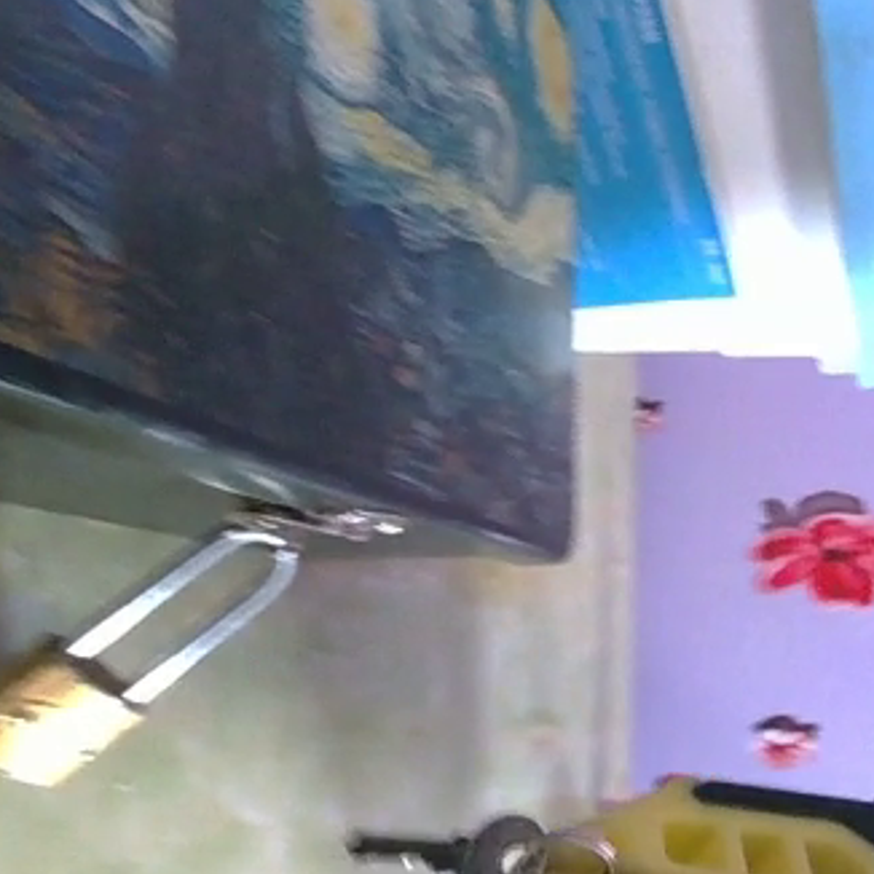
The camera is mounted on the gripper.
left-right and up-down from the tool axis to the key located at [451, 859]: left by 1 cm, then down by 6 cm
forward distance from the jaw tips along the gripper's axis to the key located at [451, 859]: 4 cm
